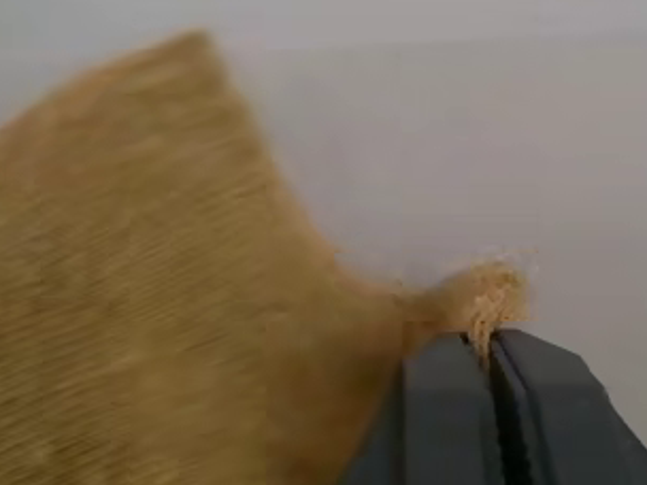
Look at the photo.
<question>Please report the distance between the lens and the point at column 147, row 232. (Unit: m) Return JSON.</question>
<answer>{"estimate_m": 0.110}</answer>
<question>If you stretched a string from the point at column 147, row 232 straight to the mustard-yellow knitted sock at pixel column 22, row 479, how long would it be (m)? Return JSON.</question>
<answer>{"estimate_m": 0.034}</answer>
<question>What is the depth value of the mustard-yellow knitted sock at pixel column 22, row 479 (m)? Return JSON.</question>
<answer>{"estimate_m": 0.091}</answer>
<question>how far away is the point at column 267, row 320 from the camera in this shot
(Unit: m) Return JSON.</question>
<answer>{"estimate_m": 0.105}</answer>
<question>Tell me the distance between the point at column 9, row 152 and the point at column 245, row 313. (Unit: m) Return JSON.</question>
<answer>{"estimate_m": 0.039}</answer>
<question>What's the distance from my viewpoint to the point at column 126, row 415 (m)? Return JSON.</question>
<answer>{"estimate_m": 0.096}</answer>
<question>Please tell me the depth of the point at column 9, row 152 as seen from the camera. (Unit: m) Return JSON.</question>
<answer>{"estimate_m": 0.115}</answer>
